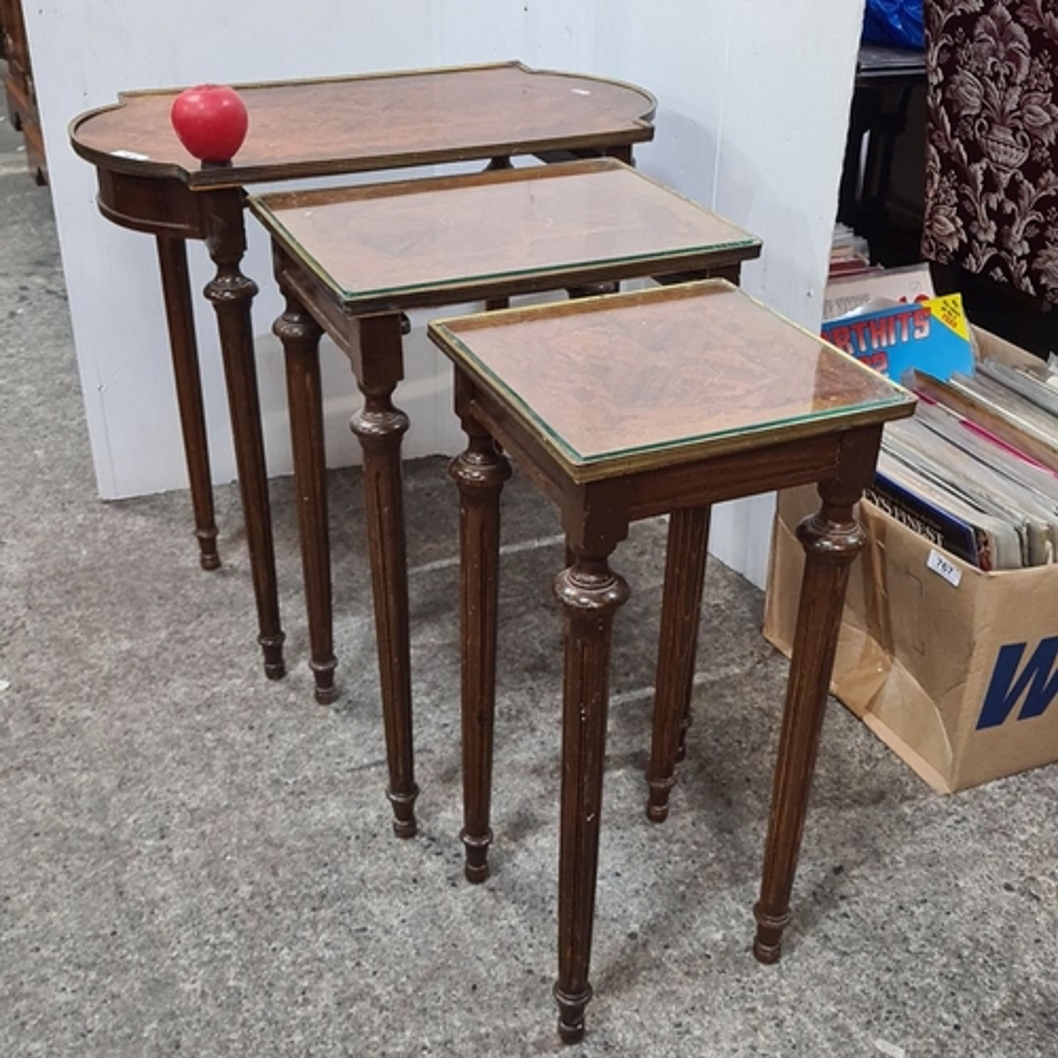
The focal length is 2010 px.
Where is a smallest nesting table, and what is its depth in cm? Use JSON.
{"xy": [627, 464], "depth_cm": 139.6}
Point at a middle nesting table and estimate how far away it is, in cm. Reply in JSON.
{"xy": [441, 267], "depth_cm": 161.3}
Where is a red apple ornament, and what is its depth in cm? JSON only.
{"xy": [210, 121], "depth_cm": 173.3}
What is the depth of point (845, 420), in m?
1.452
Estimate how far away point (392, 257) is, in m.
1.638
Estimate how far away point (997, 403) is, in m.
2.030
